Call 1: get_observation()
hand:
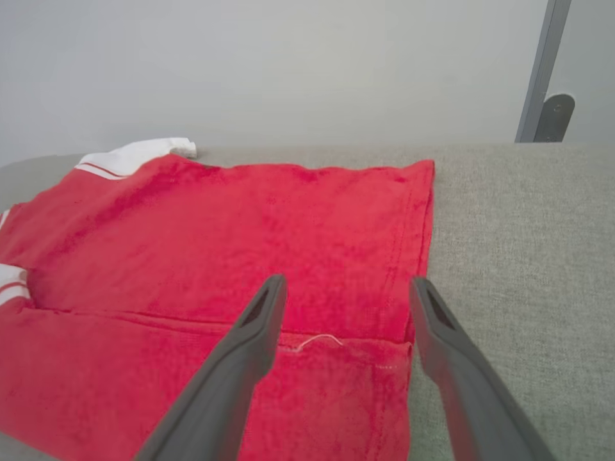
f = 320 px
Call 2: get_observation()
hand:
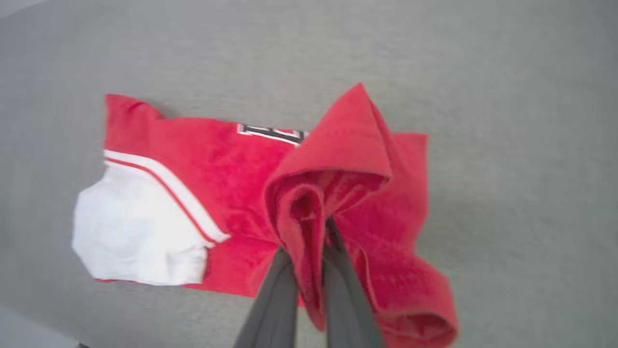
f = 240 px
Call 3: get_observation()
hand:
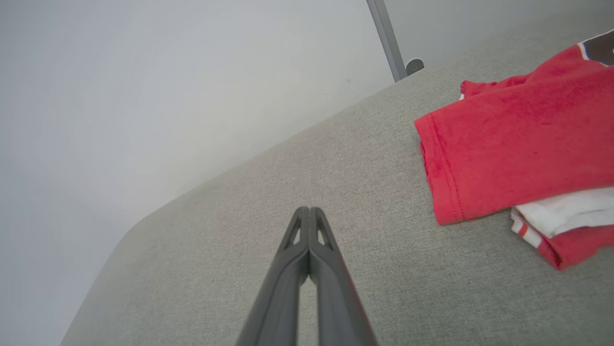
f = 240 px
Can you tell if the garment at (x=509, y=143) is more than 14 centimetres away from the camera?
yep
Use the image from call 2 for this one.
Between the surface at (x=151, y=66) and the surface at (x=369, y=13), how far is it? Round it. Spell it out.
twenty-five centimetres
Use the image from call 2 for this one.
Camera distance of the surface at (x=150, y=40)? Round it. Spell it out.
twenty-eight centimetres
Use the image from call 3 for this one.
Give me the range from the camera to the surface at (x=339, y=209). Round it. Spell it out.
twenty-six centimetres
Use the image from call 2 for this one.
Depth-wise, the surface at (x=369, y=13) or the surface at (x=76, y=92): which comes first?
the surface at (x=369, y=13)
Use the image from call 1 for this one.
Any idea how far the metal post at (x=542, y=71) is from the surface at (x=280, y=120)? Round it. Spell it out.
forty-one centimetres
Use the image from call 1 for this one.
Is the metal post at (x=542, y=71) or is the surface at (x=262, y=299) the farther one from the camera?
the metal post at (x=542, y=71)
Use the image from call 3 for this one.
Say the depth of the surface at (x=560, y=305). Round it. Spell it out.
thirteen centimetres
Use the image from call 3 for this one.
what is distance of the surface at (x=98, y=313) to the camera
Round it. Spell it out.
forty-two centimetres
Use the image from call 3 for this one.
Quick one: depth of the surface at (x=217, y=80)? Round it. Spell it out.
fifty-six centimetres
